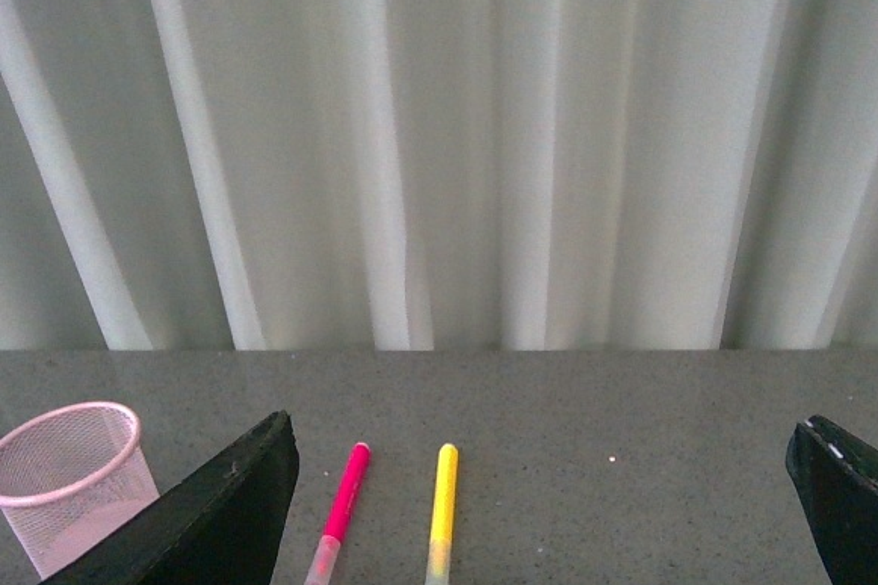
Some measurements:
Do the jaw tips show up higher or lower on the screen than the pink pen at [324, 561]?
higher
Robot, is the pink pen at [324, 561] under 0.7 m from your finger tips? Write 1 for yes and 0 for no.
1
